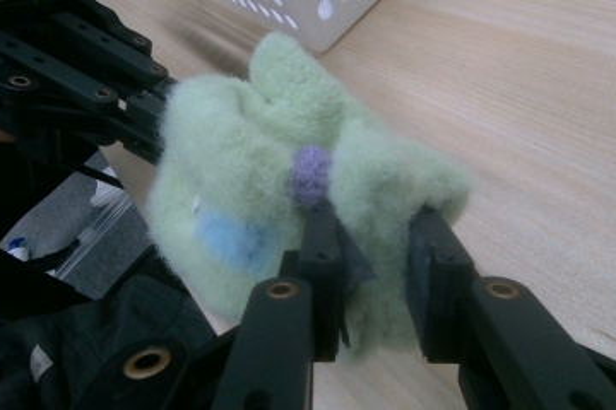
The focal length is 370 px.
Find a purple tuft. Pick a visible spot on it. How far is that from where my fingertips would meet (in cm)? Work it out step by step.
Where the fingertips would meet: at (364, 226), depth ≈ 11.2 cm
Purple tuft: at (312, 161), depth ≈ 9.2 cm
Forward = object depth - fingertip depth = 9.2 - 11.2 = -2.0 cm
Right of the fingertips ≈ -1.4 cm
Down from the fingertips ≈ -1.7 cm
Distance = sqrt(forward^2 + right^2 + down^2) = sqrt((-2.0)^2 + (-1.4)^2 + (-1.7)^2) = 3.0 cm
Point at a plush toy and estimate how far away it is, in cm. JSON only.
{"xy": [276, 144], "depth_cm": 9.6}
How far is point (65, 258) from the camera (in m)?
1.285
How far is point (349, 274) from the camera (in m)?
0.090
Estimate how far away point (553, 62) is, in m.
0.154
